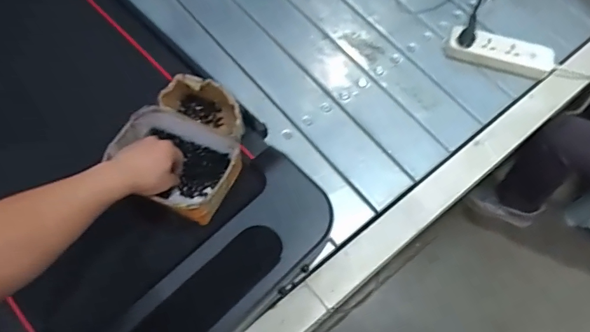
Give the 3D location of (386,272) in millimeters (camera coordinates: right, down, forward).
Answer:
(329, 381, 1603)

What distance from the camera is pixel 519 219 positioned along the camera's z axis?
5.529ft

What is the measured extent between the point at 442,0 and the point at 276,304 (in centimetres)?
86.0

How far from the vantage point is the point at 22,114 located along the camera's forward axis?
113.0 cm

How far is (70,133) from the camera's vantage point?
115.1cm

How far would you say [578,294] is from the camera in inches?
64.33

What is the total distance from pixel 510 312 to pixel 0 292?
160.3 cm

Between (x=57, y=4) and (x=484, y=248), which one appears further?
(x=484, y=248)

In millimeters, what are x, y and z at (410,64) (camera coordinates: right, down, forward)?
(258, -226, 999)

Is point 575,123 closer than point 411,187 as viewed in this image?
No

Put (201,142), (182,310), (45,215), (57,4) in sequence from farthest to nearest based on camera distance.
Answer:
1. (57,4)
2. (201,142)
3. (182,310)
4. (45,215)

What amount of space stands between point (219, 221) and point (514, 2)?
3.118ft

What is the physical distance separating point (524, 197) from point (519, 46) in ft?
2.506

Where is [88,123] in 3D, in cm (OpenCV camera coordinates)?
(-52.1, -10.7, 112.9)

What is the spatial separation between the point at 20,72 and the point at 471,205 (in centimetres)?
147.0

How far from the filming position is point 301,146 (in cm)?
87.8

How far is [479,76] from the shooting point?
1.007 metres

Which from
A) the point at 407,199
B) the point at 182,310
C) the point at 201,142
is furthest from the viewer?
the point at 407,199

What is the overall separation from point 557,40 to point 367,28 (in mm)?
521

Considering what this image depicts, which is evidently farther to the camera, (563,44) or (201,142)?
(563,44)

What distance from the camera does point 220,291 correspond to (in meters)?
0.646

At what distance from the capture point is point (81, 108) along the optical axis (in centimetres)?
110.4

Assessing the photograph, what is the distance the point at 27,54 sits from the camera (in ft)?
3.454
